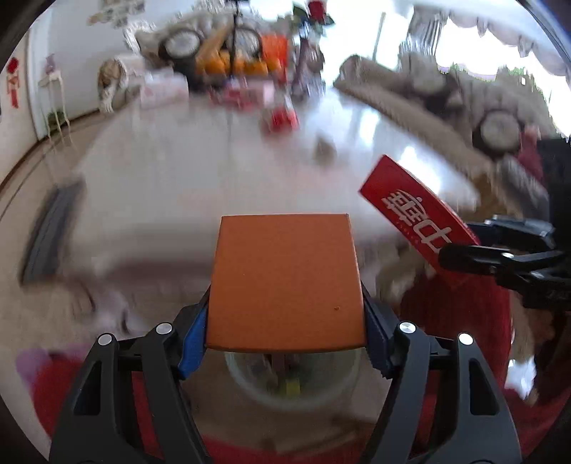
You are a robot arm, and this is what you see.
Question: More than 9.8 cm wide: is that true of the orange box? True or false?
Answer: false

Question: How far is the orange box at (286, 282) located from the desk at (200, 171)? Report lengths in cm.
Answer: 20.1 cm

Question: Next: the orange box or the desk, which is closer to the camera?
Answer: the orange box

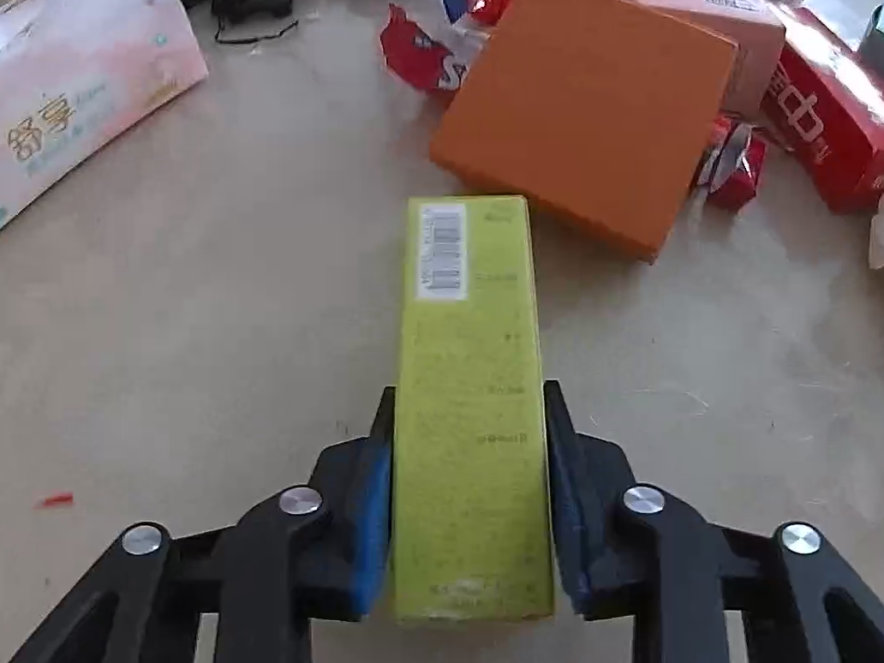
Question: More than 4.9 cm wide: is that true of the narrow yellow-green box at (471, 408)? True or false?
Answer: false

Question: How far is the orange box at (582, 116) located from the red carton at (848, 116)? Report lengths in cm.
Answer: 10.4 cm

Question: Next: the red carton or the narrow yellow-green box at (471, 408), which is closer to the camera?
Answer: the narrow yellow-green box

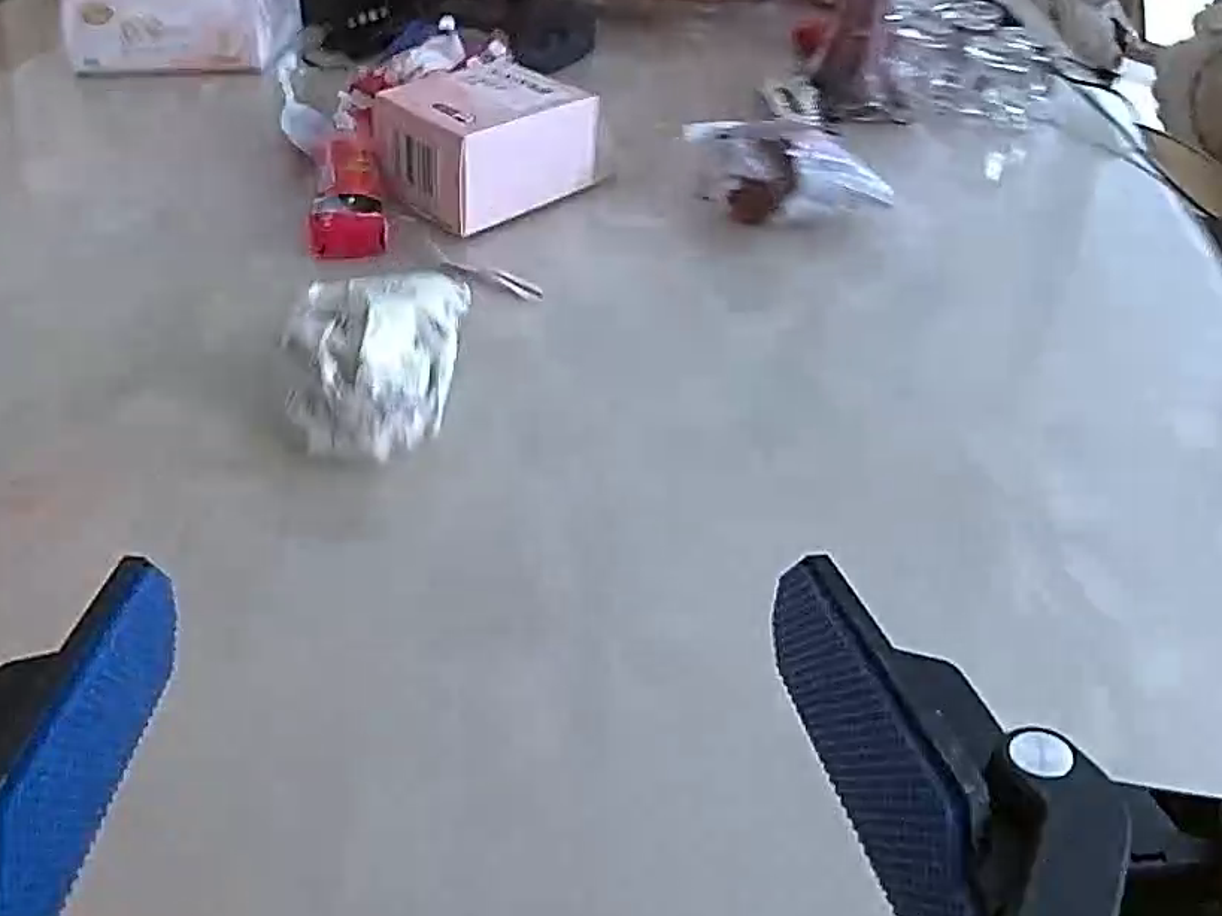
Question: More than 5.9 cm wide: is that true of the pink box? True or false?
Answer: true

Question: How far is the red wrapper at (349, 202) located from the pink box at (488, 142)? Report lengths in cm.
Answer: 6.0 cm

